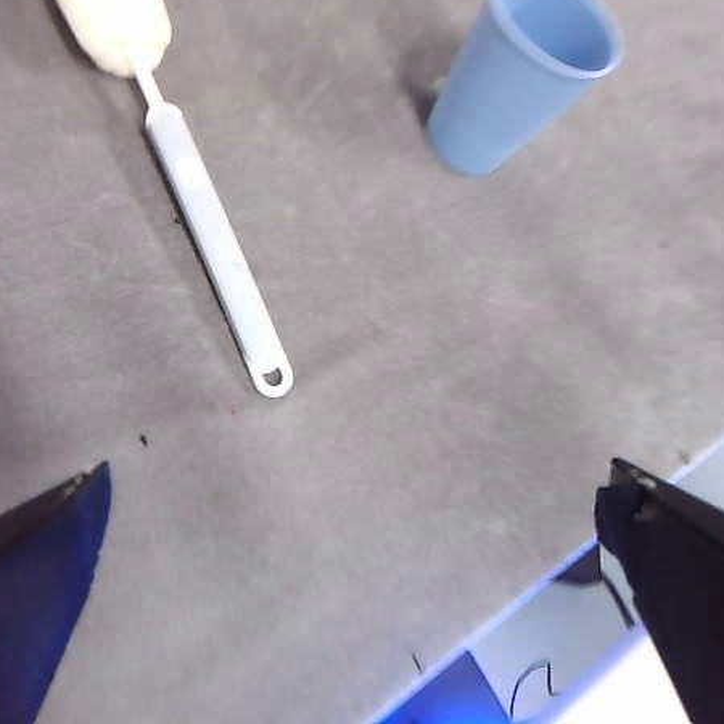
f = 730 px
**Fingertips to the cup: how far, in centimeters? Round it. Digits only.**
34

**would 40 cm of forward travel leave the gripper short of the brush**
No

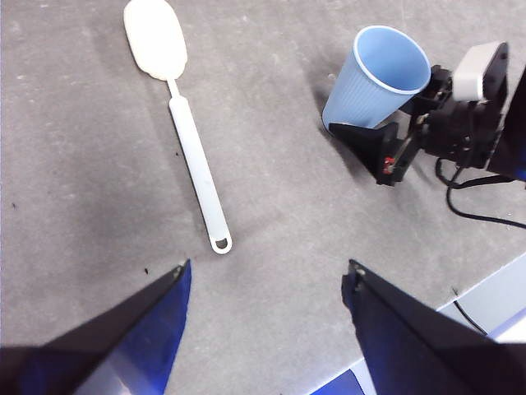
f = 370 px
**Fingertips to the cup brush seen at <193, 155>: how far, in centimeters? Round it. Digits only.**
26

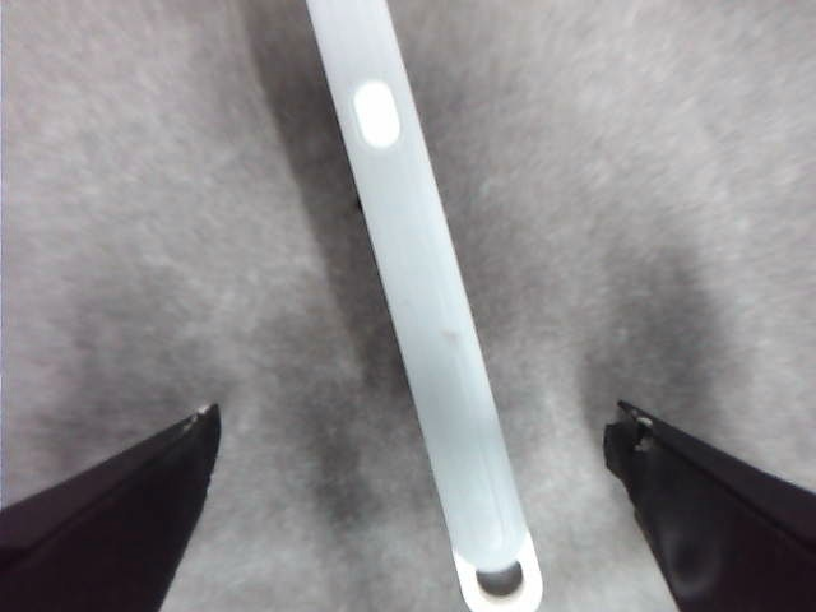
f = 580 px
**Fingertips to the cup brush seen at <421, 319>: how far, in centimeters? Round it. Digits only.**
3

